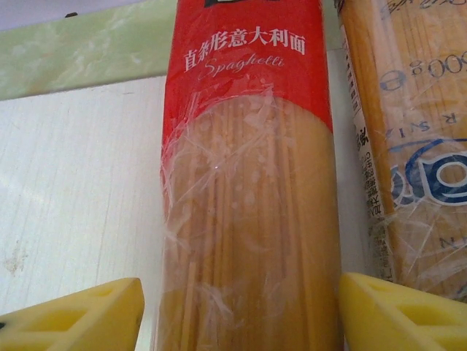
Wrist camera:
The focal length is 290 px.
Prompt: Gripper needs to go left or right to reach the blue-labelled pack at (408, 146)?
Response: The blue-labelled pack at (408, 146)? right.

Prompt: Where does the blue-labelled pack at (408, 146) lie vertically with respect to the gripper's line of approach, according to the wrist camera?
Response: Offset is 3.9 centimeters up.

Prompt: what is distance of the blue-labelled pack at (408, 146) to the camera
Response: Its depth is about 10.1 centimeters.

